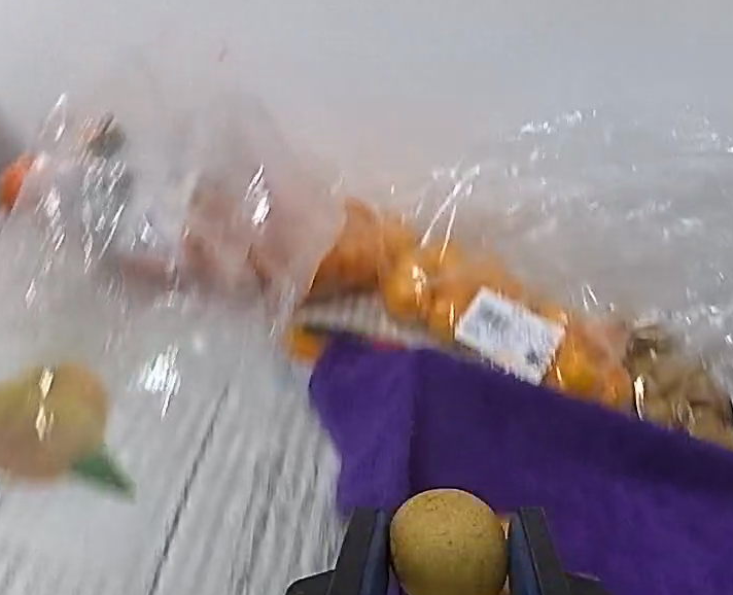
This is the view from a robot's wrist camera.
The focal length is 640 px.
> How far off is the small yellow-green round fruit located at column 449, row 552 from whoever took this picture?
~0.106 metres
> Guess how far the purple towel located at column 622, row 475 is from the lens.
~0.307 metres
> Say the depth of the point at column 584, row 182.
~0.389 metres
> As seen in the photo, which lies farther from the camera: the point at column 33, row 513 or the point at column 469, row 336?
the point at column 469, row 336
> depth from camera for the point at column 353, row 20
~0.404 metres
